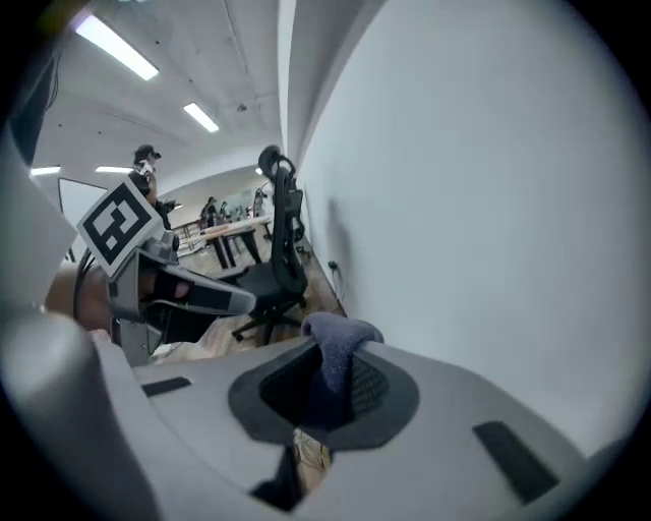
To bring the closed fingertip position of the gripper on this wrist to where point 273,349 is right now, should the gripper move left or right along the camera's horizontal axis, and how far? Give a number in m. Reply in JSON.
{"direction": "left", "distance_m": 0.025}

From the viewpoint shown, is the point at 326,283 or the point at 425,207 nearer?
the point at 425,207

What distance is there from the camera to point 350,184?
572mm

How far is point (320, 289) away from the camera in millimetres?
1545

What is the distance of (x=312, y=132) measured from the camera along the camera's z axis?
916mm

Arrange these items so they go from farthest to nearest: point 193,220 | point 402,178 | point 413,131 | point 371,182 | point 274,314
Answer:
point 193,220
point 274,314
point 371,182
point 402,178
point 413,131

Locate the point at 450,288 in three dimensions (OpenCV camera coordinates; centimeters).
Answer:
(22.8, 5.2, 24.5)

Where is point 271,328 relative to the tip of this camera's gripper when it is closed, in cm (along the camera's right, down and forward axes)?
(-38.8, 40.0, 84.7)

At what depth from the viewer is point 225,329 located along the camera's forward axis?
1105 mm

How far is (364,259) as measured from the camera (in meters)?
0.614

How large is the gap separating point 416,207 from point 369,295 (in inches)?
17.03

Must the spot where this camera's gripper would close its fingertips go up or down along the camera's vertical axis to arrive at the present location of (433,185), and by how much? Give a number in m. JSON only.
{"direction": "up", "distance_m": 0.187}

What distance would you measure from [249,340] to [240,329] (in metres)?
0.116

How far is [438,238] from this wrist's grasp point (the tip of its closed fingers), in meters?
0.272

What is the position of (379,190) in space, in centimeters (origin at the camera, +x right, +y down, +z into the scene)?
(14.0, -19.7, 39.5)

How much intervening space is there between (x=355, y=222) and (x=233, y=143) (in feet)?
14.373

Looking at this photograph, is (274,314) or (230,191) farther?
(230,191)

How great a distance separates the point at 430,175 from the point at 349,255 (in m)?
0.582

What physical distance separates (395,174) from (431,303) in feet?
1.007

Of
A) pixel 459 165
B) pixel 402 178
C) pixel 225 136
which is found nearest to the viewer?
pixel 459 165

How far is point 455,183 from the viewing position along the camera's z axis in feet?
0.604

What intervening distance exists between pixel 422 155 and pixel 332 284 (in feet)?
4.249

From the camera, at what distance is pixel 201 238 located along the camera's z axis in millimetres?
1038

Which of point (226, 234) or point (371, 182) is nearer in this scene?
point (371, 182)

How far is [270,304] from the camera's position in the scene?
0.758m

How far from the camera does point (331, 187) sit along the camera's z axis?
0.828 m

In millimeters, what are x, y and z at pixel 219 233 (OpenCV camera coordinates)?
(-921, -231, 1111)
